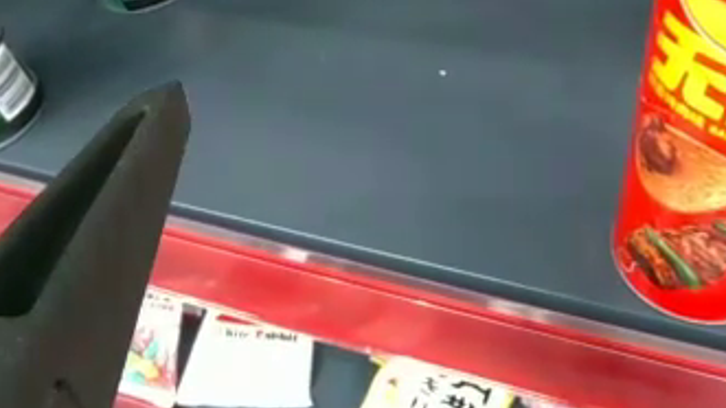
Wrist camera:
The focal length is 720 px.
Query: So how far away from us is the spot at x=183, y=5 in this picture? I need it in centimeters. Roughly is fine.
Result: It's roughly 43 cm from the lens.
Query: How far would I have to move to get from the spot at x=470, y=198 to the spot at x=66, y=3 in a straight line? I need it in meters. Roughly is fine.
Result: It's about 0.30 m.
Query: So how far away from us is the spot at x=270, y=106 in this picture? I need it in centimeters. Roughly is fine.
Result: About 37 cm.
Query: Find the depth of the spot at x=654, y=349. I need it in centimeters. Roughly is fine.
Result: Maybe 27 cm.
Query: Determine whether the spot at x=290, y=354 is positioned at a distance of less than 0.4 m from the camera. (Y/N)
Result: N.
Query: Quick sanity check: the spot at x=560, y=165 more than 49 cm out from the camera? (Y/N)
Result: N.
